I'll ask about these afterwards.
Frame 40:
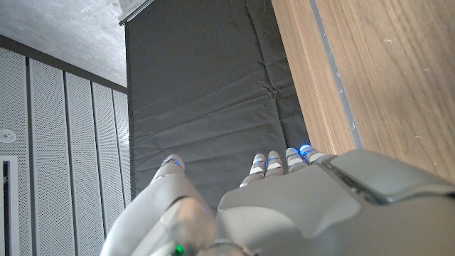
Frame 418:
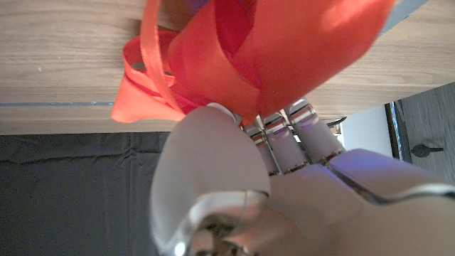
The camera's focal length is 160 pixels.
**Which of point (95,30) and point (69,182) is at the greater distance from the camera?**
point (69,182)

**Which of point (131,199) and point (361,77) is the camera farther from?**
point (131,199)

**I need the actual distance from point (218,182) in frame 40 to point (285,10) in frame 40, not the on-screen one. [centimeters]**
roughly 58.9 centimetres

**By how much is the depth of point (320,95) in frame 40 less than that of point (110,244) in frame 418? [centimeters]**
26.7 centimetres

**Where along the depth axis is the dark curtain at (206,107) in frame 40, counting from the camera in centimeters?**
roughly 73.0 centimetres

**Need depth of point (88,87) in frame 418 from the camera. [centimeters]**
roughly 20.9 centimetres

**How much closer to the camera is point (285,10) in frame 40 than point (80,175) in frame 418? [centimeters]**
17.8 centimetres

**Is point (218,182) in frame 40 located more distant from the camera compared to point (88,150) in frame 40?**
no

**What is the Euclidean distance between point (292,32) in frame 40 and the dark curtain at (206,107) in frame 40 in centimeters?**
roughly 43.6 centimetres

